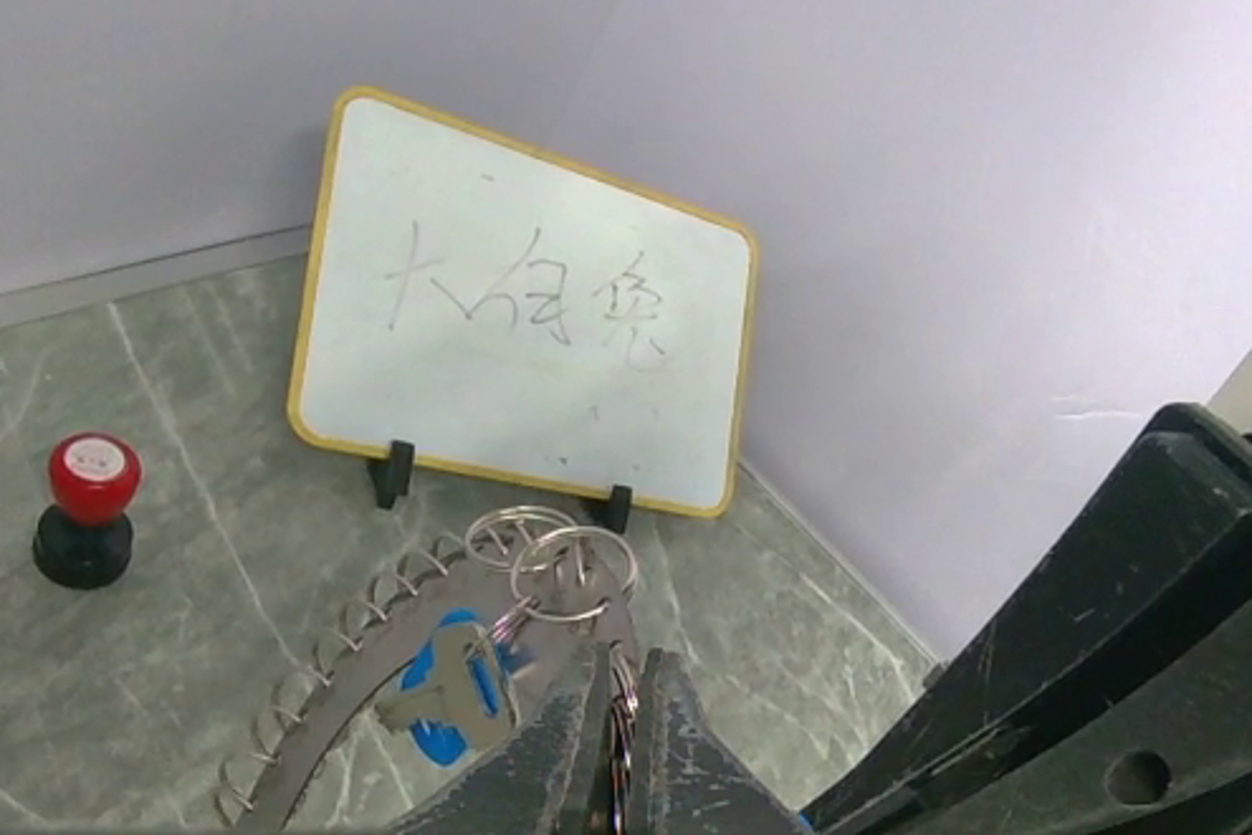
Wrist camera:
From the image, estimate how long the yellow-framed whiteboard really is. Report lengths in cm. Return JSON.

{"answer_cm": 30.0}

I'm about to grab the yellow-framed whiteboard. How wide is it in cm? Return JSON.

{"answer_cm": 21.1}

How far away does the red-and-black knob sit from the point where this was shot in cm? Return JSON.

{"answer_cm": 45.3}

